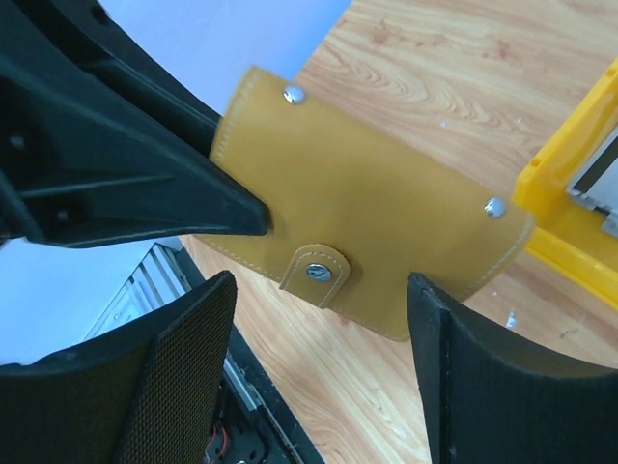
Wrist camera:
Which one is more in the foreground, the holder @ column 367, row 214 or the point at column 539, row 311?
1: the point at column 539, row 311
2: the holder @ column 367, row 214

2

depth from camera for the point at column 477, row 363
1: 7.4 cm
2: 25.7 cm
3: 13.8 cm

1

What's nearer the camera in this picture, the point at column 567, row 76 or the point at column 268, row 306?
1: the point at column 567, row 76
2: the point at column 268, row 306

1

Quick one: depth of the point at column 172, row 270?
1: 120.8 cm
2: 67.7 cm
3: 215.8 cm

2

